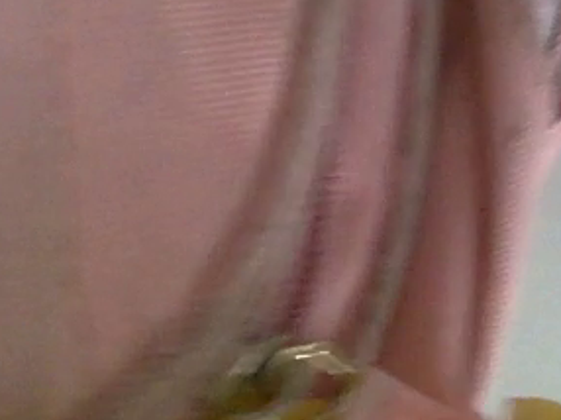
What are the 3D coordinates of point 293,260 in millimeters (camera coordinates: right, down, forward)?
(2, 7, 110)

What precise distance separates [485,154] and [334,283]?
35mm

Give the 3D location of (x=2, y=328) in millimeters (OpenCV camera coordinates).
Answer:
(-31, 13, 95)

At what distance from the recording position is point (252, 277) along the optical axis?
0.106 metres

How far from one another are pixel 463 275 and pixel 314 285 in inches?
1.09

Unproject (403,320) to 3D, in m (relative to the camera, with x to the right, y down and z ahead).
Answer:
(0.020, 0.018, 0.123)

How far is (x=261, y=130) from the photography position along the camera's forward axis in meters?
0.109

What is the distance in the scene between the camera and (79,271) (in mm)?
100

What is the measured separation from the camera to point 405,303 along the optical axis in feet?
0.405

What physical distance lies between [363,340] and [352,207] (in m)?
0.020

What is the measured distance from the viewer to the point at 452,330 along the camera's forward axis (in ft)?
0.401

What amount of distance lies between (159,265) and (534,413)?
5.0 centimetres

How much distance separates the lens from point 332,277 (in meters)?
0.113

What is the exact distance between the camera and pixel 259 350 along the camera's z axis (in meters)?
0.106

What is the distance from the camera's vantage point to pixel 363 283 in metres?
0.116

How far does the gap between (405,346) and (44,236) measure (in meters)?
0.056

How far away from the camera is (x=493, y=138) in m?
0.125

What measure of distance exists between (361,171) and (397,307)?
0.91 inches
